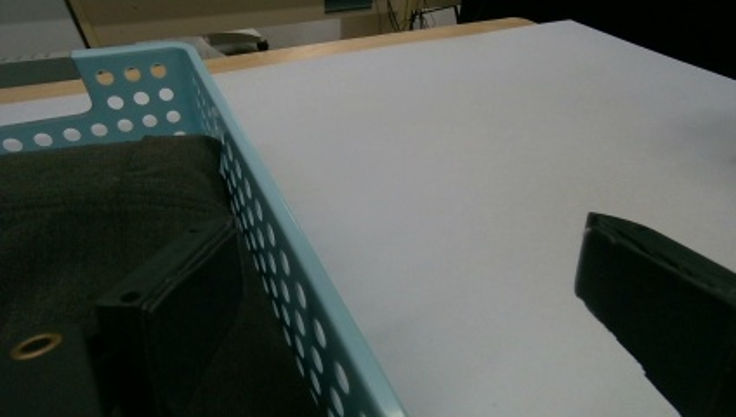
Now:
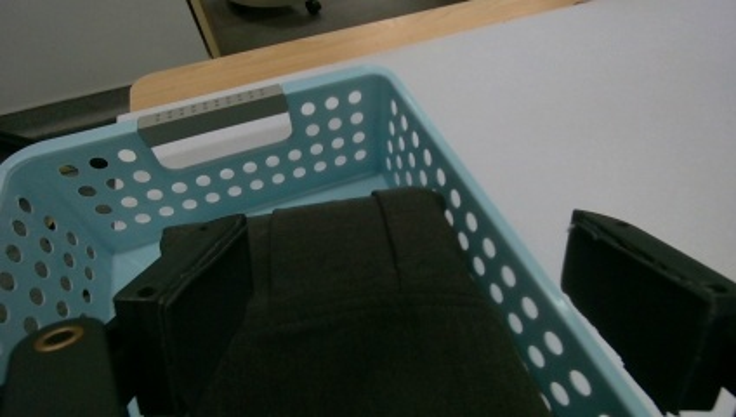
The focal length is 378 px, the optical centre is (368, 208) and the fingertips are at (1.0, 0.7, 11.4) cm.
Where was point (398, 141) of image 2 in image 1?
[204, 119]
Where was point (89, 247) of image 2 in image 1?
out of view
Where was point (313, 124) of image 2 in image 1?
[115, 96]
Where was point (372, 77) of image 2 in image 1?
[173, 50]
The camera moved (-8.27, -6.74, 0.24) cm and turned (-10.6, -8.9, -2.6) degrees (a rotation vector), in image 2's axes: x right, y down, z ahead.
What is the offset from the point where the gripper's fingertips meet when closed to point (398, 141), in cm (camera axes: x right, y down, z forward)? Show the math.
In image 1: (204, 119)
Lens distortion: small
Without the rotation = (204, 119) rotated by (10.6, 8.9, 2.6) degrees = (268, 42)
Parallax in x = 268 - 398 = -130 px
Pixels from centre = 268 - 368 = -100 px
Depth = (focal length * move right - pixels from centre * move ahead) / parallax = (378 * (-8.27) - (-100) * 0.24) / (-130) = (-3126.06 - (-24)) / (-130) = -3102.06 / (-130) = 23.9 cm
Right of the camera = (x - centre x) * depth / focal length = (398 - 368) * 23.9 / 378 = 1.9 cm
Down from the camera = (y - centre y) * depth / focal length = (141 - 208) * 23.9 / 378 = -4.2 cm
Offset = (right, down, depth) - fingertips = (1.9, -4.2, 23.9) - (1.0, 0.7, 11.4) = (0.9, -4.9, 12.5) cm
Between the fingers? no
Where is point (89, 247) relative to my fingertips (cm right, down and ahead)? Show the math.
In image 1: out of view, so can't triangulate
Depth by eye: about 22.5 cm
Right of the camera: about -16.8 cm
Down from the camera: about 2.3 cm
Offset = (right, down, depth) - fingertips = (-16.8, 2.3, 22.5) - (1.0, 0.7, 11.4) = (-17.8, 1.6, 11.1) cm
Between the fingers? no
